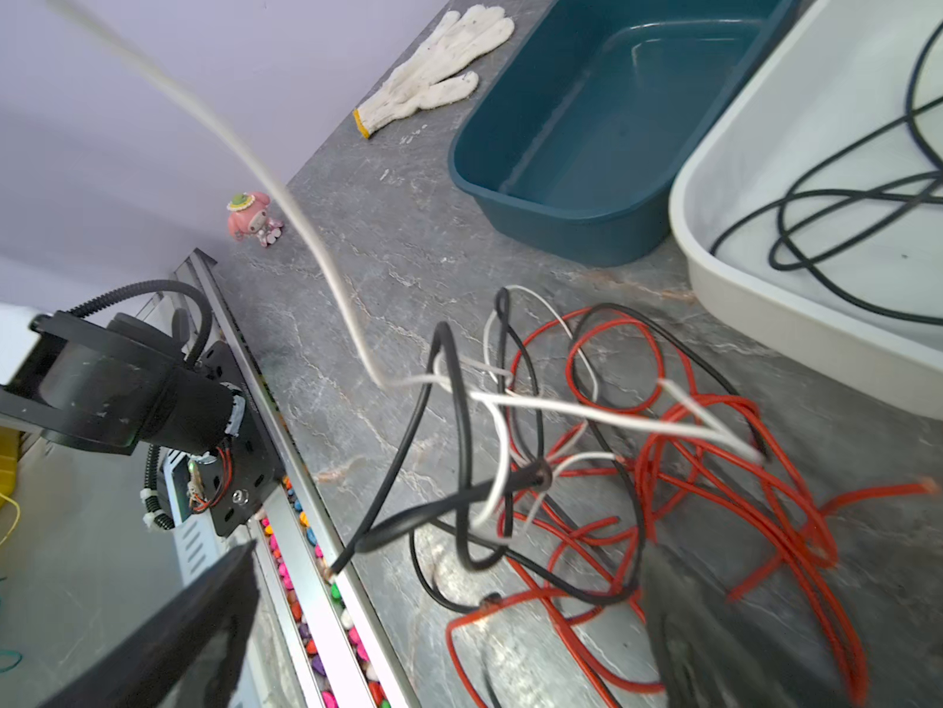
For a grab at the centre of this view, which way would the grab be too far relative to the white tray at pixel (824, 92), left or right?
Left
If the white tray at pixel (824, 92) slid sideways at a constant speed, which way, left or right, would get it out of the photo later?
Left
